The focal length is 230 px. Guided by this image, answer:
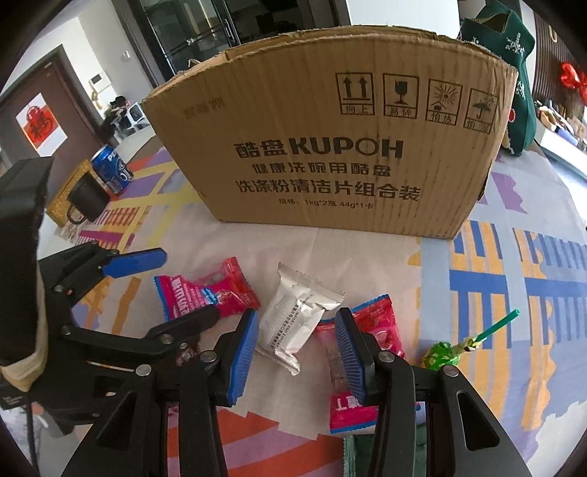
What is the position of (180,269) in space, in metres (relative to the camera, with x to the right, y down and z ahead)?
(-0.118, 0.017, 0.209)

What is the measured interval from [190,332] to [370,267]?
13.3 centimetres

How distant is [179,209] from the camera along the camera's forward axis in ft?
0.865

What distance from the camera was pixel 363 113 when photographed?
3.58 inches

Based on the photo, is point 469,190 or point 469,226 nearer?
point 469,190

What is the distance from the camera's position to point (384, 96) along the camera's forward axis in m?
0.079

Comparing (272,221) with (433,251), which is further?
(272,221)

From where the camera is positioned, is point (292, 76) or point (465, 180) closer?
point (292, 76)

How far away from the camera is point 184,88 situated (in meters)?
0.093

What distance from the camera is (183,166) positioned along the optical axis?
0.509ft

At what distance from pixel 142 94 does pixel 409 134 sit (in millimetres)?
2215

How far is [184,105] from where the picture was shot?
103 millimetres

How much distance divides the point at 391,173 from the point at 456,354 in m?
0.113

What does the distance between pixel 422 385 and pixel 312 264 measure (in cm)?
12.7

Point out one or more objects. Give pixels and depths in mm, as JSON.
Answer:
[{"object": "green lollipop", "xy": [448, 352], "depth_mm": 100}, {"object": "brown cardboard box", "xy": [330, 147], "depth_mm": 116}, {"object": "white sachet", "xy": [294, 323], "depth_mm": 132}, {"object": "blue soda can", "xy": [112, 173], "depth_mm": 325}]

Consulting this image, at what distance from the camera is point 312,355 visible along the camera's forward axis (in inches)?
5.59

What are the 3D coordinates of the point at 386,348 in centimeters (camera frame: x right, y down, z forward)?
(5.5, 5.8, 12.1)

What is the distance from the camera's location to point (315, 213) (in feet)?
0.578
